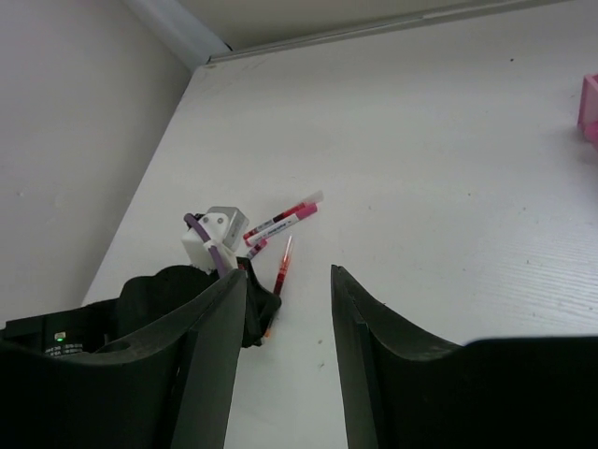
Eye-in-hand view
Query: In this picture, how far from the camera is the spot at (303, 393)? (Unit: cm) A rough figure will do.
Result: about 43 cm
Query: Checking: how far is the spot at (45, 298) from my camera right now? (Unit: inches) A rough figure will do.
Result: about 28 in
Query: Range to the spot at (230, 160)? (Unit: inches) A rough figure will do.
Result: about 26 in
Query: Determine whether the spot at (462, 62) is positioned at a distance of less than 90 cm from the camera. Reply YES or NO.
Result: YES
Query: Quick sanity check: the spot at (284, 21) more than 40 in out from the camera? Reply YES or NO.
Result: NO
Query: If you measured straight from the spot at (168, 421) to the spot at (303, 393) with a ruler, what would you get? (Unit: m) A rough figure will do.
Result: about 0.40 m
